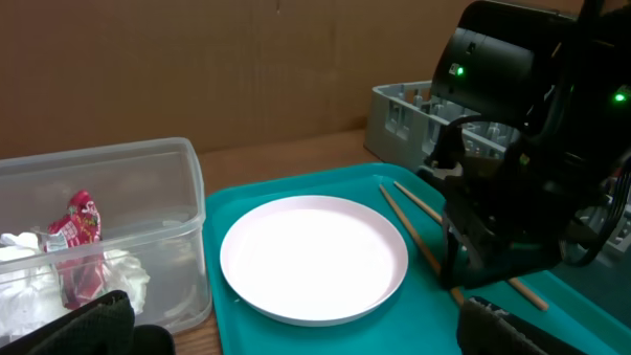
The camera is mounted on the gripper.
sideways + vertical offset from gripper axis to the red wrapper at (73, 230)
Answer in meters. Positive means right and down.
(-0.219, 0.111)

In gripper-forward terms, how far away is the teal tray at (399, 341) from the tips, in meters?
0.122

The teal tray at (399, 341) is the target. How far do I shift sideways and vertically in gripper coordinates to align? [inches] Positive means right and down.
(3.3, 6.3)

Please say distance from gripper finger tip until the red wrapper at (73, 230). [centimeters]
32.2

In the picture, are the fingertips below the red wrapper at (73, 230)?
yes

